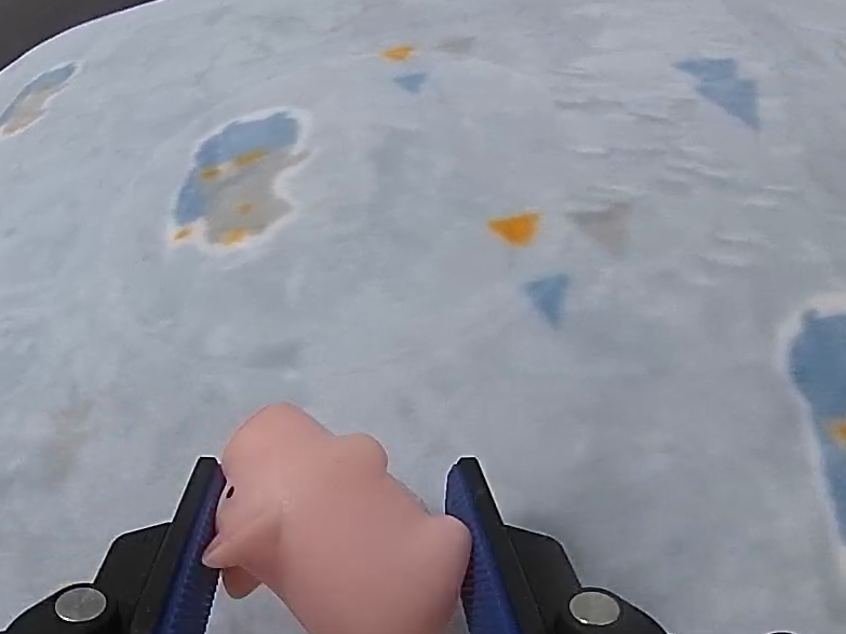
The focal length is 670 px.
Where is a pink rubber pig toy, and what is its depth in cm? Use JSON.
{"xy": [317, 525], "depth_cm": 9.4}
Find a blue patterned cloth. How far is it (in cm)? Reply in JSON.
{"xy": [778, 296], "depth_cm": 15.5}
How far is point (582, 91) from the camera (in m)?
0.24
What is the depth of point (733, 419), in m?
0.14
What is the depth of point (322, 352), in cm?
18.2
